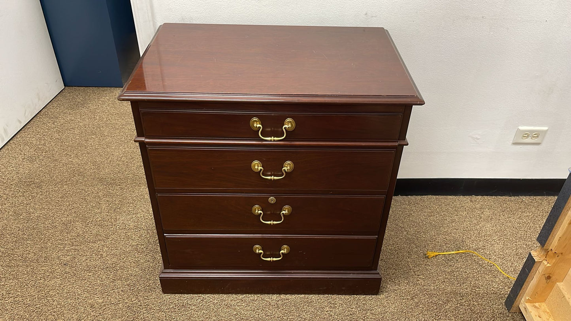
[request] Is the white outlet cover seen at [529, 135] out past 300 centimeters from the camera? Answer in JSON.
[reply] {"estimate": false}
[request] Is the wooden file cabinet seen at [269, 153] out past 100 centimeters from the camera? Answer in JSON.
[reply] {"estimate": true}
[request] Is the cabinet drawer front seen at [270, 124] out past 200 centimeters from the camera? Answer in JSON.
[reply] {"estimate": false}
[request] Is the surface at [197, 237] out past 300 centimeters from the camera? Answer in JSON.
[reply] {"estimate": false}
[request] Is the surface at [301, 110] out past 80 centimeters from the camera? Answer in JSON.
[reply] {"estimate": true}
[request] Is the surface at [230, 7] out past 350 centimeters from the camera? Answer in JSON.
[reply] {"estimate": false}
